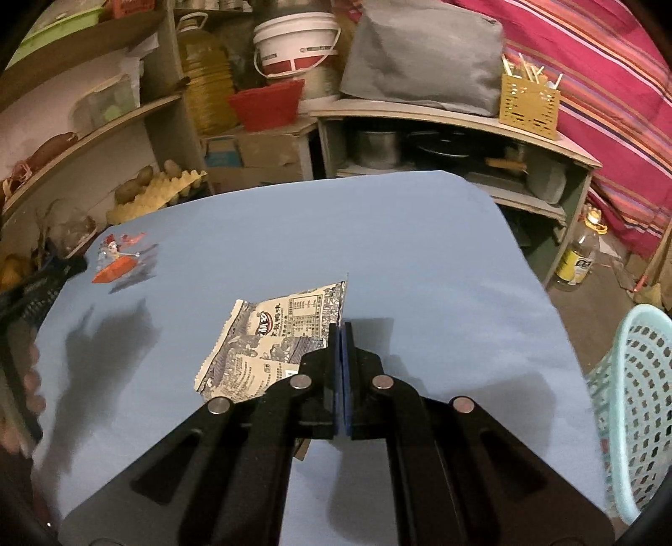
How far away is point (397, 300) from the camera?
0.206m

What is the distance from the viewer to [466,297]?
0.198 metres

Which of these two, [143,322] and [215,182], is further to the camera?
[215,182]

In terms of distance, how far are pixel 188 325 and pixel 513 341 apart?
276 mm

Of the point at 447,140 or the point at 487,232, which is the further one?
the point at 447,140

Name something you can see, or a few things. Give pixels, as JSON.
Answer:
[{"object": "light blue mesh basket", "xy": [634, 403]}, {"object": "grey-and-white printed snack wrapper", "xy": [269, 340]}, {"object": "bottle", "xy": [582, 252]}]

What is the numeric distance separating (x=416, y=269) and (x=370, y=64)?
2.388 feet

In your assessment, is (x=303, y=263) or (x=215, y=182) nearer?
(x=303, y=263)

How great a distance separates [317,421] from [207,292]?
0.210m

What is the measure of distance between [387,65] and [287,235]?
2.073 feet

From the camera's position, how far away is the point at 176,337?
0.648ft

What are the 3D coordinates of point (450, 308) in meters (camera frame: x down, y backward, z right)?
(0.034, -0.193, 0.092)

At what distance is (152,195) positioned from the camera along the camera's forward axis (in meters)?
0.610

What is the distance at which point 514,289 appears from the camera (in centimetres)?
19.5

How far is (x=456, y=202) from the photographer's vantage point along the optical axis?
0.993 ft

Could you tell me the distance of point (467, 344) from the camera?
168mm

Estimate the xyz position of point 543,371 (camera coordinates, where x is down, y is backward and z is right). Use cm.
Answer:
(7.8, -13.5, 15.5)

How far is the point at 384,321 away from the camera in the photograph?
0.193 metres
